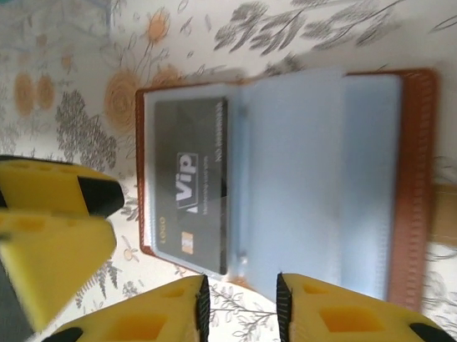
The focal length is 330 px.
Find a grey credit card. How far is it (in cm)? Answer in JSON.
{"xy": [190, 127], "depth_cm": 16.8}
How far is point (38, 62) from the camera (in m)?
0.276
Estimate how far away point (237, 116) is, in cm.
15.5
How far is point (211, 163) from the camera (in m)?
0.162
